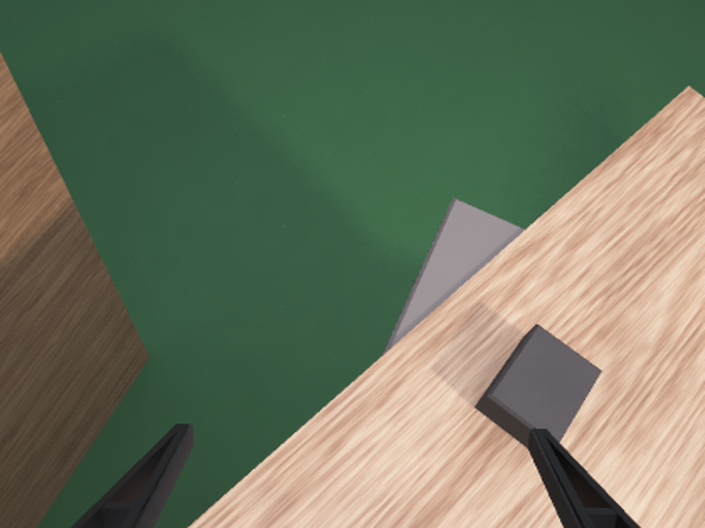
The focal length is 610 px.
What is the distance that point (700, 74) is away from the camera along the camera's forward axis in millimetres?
1521

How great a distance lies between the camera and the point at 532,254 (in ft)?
1.102

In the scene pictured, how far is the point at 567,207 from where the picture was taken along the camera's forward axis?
1.165 ft

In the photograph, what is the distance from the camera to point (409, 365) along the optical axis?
29.5cm

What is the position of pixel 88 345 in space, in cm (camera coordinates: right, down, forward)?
(-33.3, 10.5, 77.5)

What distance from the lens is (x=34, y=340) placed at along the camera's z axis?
0.652m

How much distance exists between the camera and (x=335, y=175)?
4.018ft

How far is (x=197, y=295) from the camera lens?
106.3cm

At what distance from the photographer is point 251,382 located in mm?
998

